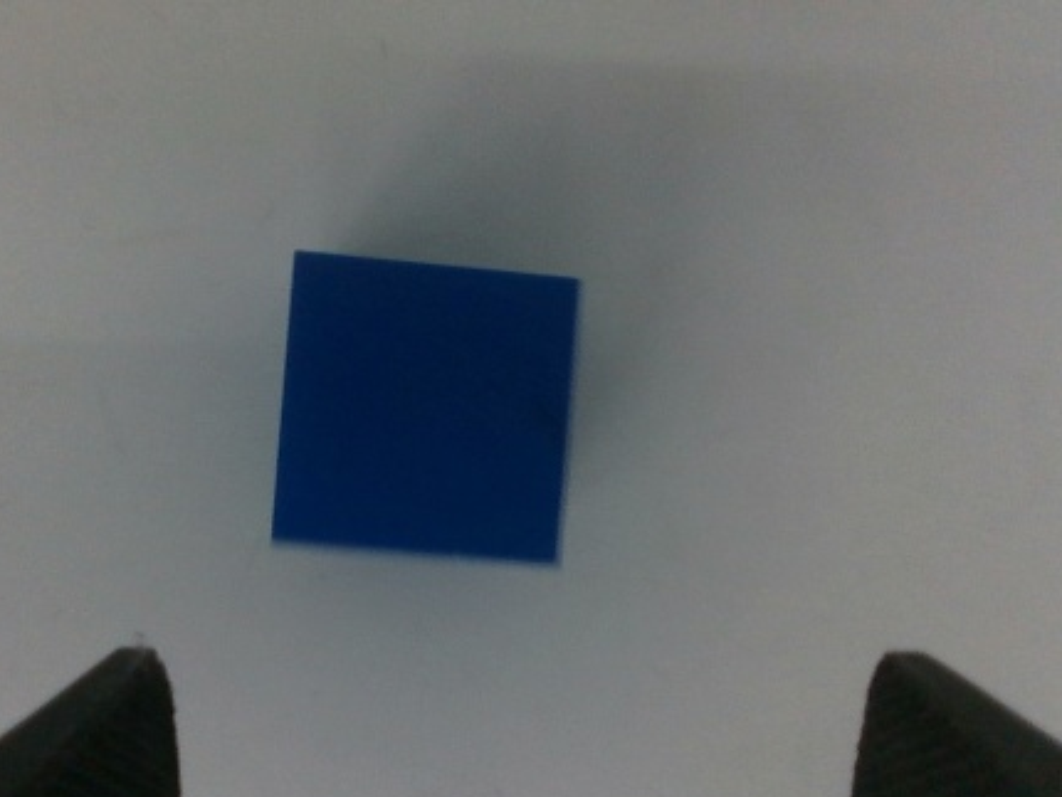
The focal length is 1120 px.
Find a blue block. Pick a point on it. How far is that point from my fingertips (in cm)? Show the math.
Where the fingertips would meet: at (514, 739), depth ≈ 11.9 cm
Blue block: at (428, 391), depth ≈ 18.7 cm
Forward = object depth - fingertip depth = 18.7 - 11.9 = 6.8 cm
Right of the fingertips ≈ -1.1 cm
Down from the fingertips ≈ -4.0 cm
Distance = sqrt(forward^2 + right^2 + down^2) = sqrt(6.8^2 + (-1.1)^2 + (-4.0)^2) = 8.0 cm
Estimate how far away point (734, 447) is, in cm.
24.3
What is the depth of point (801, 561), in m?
0.245
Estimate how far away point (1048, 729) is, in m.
0.251
